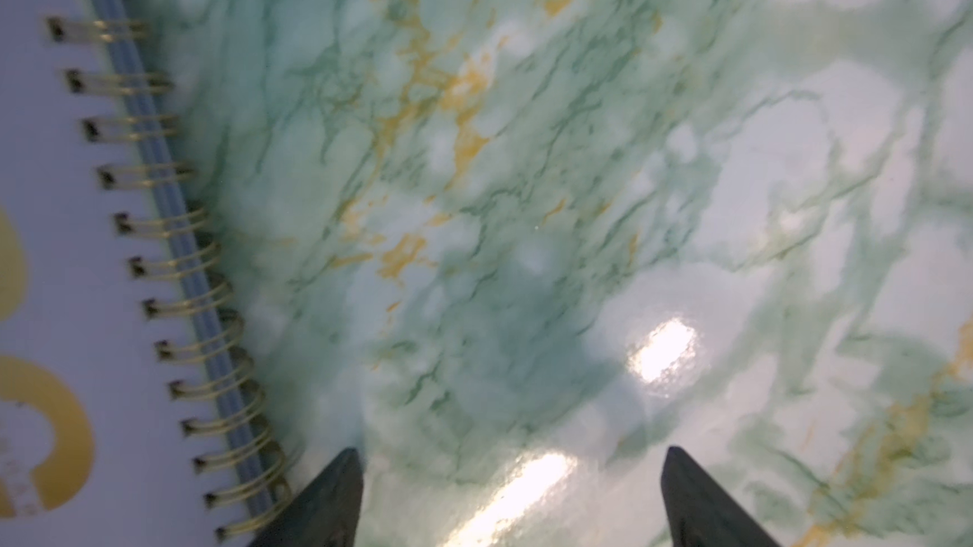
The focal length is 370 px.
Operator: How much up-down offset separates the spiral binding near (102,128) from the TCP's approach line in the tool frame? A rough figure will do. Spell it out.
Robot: eight centimetres up
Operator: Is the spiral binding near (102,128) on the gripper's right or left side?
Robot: left
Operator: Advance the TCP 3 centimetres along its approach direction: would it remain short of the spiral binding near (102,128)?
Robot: no
